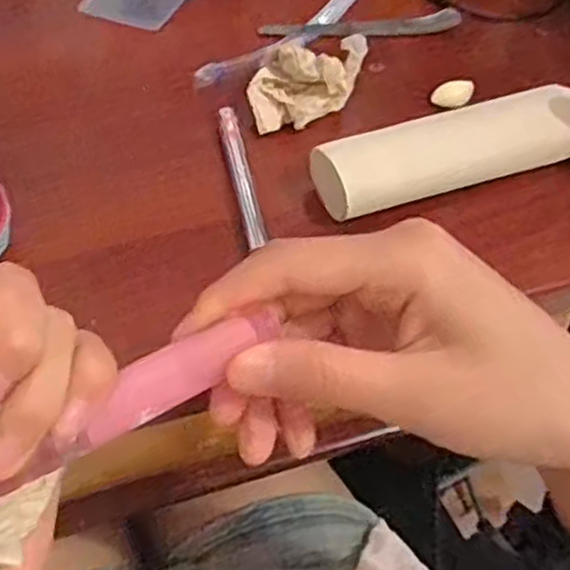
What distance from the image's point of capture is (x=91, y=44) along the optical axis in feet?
2.536

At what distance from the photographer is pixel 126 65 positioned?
2.612ft

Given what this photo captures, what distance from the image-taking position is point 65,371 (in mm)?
200

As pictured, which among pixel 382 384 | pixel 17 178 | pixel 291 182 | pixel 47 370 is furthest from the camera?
pixel 17 178

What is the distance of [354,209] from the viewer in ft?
1.320

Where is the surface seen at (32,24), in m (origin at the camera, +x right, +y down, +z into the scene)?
(-0.268, -0.277, 0.739)

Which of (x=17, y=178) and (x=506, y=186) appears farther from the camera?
(x=17, y=178)

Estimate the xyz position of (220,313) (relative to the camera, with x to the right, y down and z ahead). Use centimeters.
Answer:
(-2.0, 0.8, 22.9)

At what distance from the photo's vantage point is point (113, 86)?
2.651 ft

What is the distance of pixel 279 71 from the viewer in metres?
0.464

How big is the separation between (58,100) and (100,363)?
66.2 centimetres

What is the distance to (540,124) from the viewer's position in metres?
0.451

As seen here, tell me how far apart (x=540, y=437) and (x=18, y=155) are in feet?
2.343

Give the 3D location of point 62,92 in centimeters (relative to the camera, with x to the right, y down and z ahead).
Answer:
(-25.0, -21.6, 79.2)

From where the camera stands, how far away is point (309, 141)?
18.55 inches

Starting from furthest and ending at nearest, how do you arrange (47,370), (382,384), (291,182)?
(291,182)
(382,384)
(47,370)

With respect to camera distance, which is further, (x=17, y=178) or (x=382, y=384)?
(x=17, y=178)

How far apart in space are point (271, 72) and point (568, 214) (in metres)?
0.205

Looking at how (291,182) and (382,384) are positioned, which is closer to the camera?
(382,384)

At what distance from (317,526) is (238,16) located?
50.6 cm

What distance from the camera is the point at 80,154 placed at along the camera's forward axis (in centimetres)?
83.3

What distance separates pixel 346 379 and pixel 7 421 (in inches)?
3.71

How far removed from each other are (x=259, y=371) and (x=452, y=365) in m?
0.055
